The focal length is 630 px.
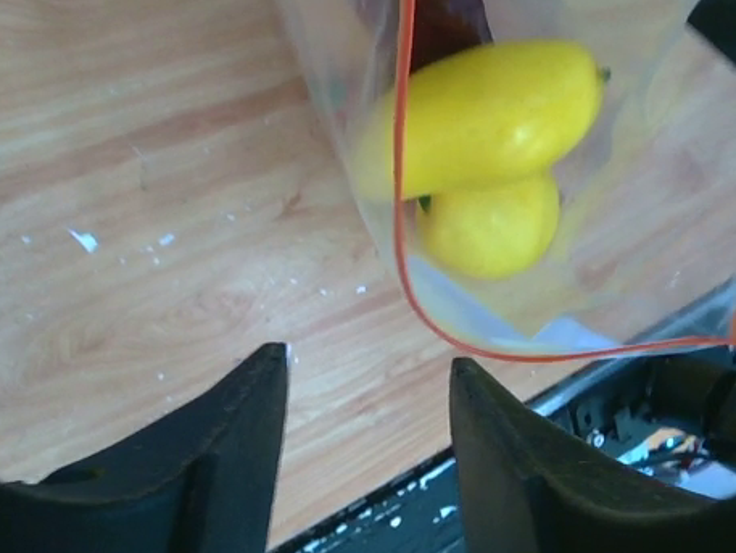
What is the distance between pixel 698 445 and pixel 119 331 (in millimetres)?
518

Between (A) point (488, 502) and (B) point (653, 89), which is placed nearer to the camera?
(A) point (488, 502)

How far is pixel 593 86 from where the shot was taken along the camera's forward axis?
0.879 ft

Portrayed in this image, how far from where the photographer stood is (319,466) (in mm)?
415

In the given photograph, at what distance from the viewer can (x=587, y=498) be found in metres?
0.066

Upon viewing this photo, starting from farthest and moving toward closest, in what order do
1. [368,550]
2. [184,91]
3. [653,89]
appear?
[653,89], [368,550], [184,91]

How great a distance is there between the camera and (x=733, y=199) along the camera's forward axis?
561 millimetres

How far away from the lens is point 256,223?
1.229 feet

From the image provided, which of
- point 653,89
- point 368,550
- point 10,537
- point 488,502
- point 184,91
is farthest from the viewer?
point 653,89

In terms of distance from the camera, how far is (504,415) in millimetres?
102

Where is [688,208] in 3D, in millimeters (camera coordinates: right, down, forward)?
(275, -58, 537)

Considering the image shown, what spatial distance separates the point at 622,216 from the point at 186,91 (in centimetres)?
34.7

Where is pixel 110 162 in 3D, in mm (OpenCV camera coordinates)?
(-137, -61, 335)

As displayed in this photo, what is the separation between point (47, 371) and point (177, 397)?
0.235ft

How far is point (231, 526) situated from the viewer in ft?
0.319

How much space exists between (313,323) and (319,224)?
62mm

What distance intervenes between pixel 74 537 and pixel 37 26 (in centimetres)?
33.3

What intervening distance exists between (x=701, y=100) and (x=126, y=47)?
17.79 inches

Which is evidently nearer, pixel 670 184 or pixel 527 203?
pixel 527 203

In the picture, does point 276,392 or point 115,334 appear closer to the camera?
point 276,392

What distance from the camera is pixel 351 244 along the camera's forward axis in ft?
1.325

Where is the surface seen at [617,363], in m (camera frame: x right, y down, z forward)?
(0.209, 0.073, 0.523)

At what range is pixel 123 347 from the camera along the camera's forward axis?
351 millimetres
